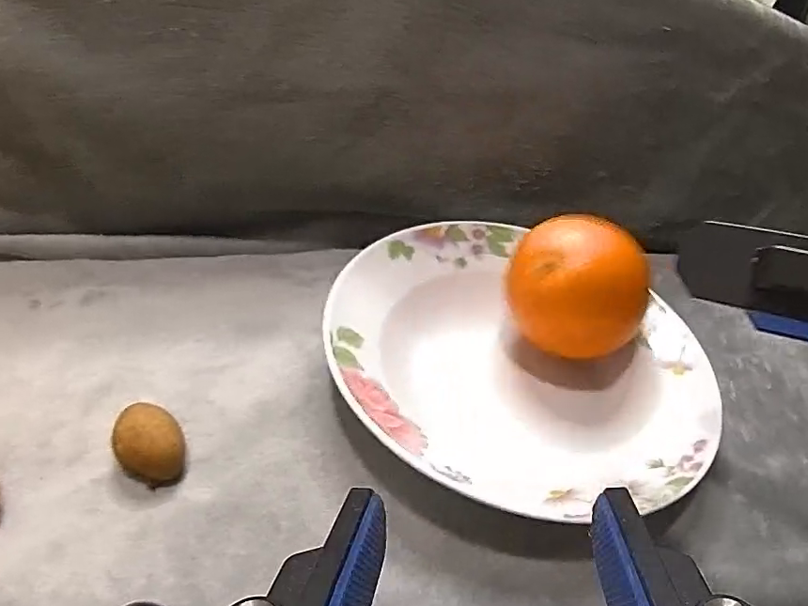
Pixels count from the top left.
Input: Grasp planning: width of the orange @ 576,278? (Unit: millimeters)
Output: approximately 61 millimeters
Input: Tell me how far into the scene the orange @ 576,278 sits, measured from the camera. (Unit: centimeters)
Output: approximately 23.1 centimeters
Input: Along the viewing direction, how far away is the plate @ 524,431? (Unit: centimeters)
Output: approximately 24.2 centimeters
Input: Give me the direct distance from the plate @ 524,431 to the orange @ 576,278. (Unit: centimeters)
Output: approximately 6.8 centimeters
